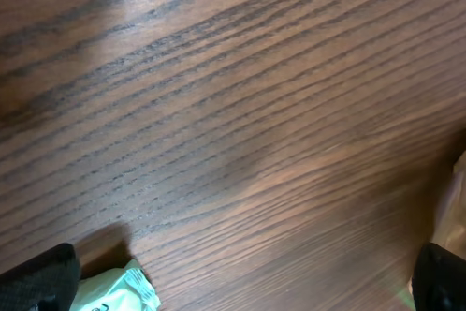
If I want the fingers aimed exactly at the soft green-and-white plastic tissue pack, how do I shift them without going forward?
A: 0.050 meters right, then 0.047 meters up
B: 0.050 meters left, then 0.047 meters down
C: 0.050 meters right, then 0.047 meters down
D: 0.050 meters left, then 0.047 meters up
B
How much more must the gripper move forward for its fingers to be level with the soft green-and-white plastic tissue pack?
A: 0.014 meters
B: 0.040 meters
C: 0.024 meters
C
